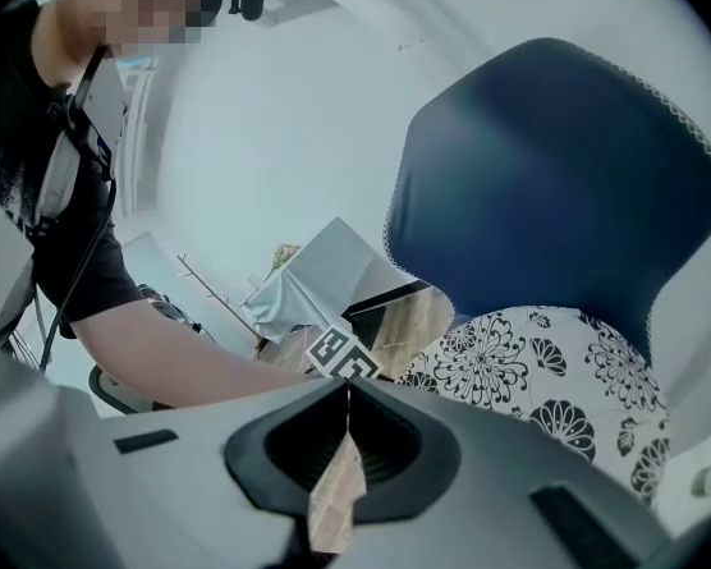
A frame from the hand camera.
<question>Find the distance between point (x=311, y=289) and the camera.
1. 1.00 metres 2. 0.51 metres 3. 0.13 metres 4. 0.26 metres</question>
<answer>1</answer>
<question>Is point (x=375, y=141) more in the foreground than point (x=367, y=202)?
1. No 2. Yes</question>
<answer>2</answer>
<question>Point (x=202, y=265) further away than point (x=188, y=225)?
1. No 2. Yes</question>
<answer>2</answer>
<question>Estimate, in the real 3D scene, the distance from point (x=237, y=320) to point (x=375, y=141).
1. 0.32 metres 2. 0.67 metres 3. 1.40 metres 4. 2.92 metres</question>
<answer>4</answer>
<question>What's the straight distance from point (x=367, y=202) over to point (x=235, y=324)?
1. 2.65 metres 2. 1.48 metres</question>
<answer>1</answer>
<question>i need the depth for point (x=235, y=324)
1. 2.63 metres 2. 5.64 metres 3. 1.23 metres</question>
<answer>1</answer>
